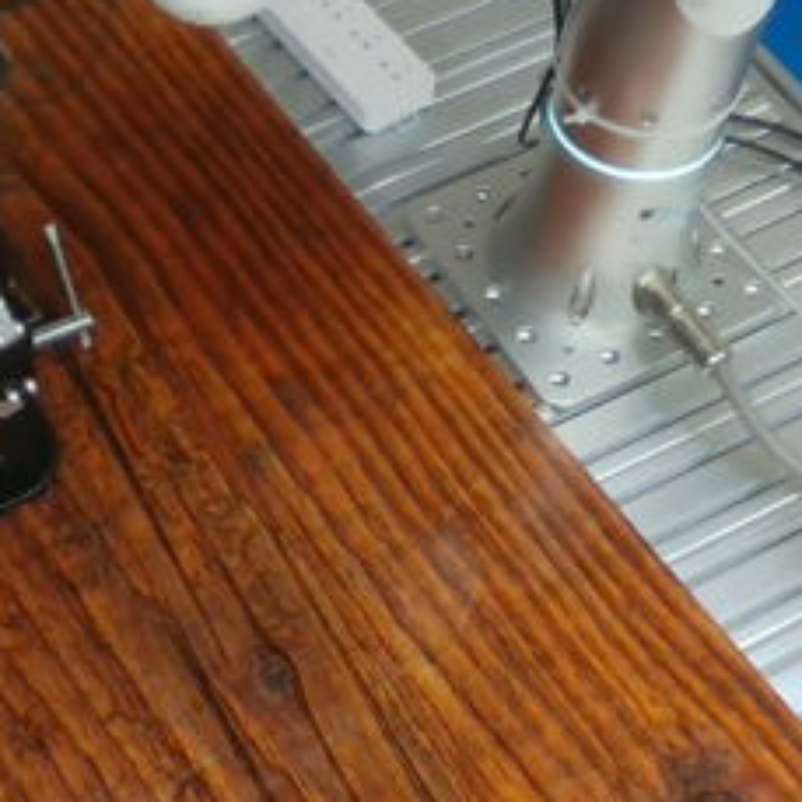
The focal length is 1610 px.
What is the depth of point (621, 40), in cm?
102.1
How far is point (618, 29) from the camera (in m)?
1.019
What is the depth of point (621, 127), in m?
1.074
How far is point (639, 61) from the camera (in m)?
1.024
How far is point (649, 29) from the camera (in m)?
1.002
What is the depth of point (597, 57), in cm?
104.6
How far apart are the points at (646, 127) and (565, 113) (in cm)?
6.3
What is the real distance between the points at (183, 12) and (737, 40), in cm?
48.9
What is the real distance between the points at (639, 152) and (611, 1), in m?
0.112
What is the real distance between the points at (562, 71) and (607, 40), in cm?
6.8
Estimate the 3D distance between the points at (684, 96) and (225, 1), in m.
0.479
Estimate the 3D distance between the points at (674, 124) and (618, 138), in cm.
3.8
